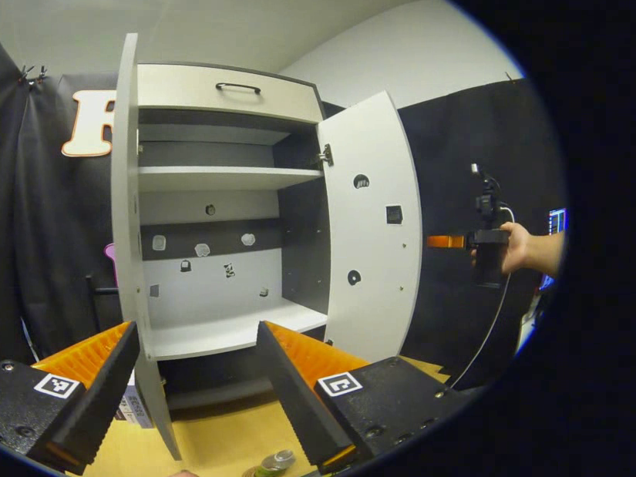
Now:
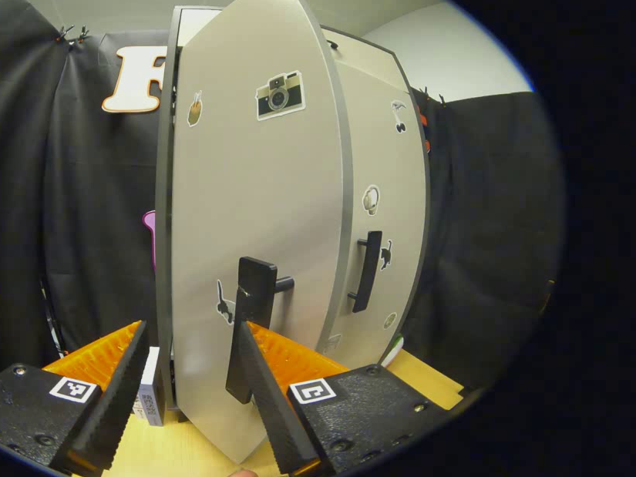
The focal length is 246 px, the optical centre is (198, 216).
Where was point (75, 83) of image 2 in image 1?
[35, 125]
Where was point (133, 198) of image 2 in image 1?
[94, 235]
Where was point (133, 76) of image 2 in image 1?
[89, 121]
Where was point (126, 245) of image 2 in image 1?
[91, 277]
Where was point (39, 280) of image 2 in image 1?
[18, 308]
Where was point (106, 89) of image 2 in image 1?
[65, 133]
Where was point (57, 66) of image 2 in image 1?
[19, 108]
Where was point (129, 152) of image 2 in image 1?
[87, 193]
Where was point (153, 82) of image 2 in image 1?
[105, 127]
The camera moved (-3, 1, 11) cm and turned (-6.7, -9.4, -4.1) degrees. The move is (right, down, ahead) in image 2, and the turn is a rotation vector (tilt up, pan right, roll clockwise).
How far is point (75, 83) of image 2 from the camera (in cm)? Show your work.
Same point in image 1: (35, 125)
Lens distortion: too large to triangulate
Depth ≈ 63.2 cm
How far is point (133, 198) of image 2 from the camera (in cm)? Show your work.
Same point in image 1: (94, 235)
Lens distortion: too large to triangulate
Depth ≈ 66.8 cm
